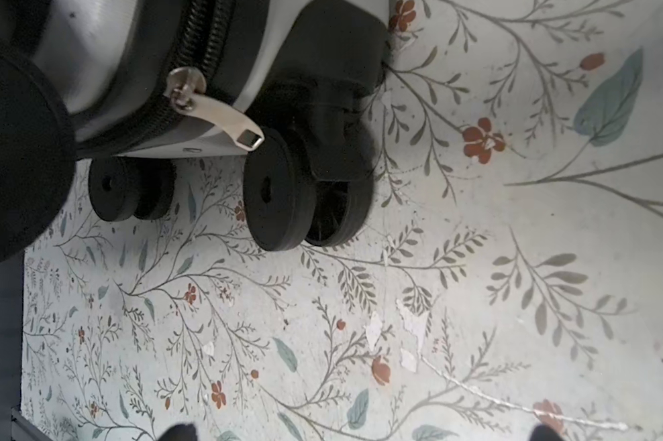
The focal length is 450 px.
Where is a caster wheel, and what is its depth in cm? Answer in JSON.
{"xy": [278, 177], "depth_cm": 21.1}
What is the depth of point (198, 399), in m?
0.336
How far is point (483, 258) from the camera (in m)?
0.191
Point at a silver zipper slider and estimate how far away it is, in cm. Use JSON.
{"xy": [184, 84], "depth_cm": 14.3}
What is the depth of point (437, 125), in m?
0.209
